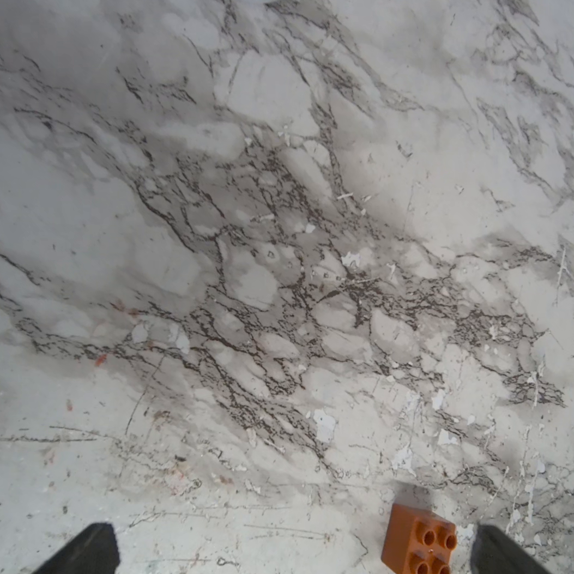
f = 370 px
Prompt: How far forward, along the gripper's axis, is the orange brick at column 420, row 535 from the tips of the jaws?
Response: around 0.067 m

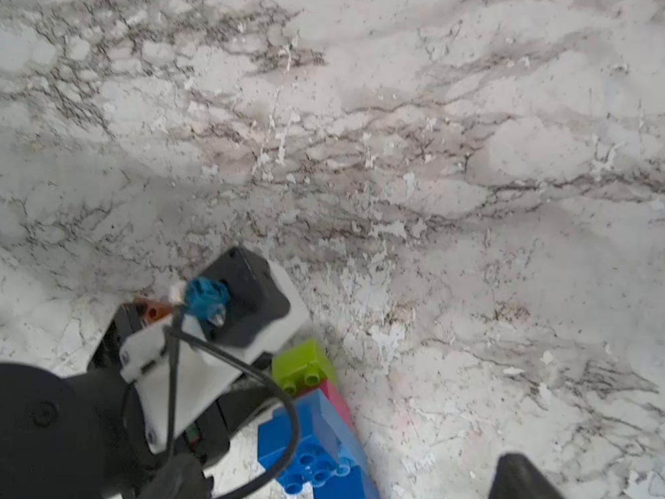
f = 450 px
Prompt: How far forward, along the gripper's axis, is the lime green studded plastic brick at column 299, row 367 from the tips of the jaws?
Response: around 0.149 m

